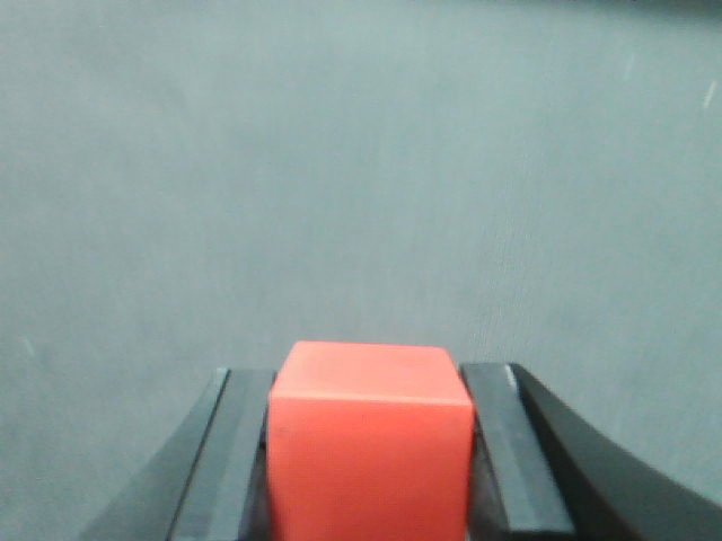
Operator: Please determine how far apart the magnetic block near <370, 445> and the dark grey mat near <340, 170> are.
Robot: 48.6 cm.
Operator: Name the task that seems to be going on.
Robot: Picking up or moving a red block
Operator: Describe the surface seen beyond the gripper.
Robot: It is a mostly bare, flat grey-green surface with a few faint pale marks.
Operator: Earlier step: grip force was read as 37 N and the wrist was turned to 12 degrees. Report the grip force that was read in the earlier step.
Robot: The grip force was read as 37 N.
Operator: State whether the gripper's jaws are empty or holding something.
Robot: Holding something
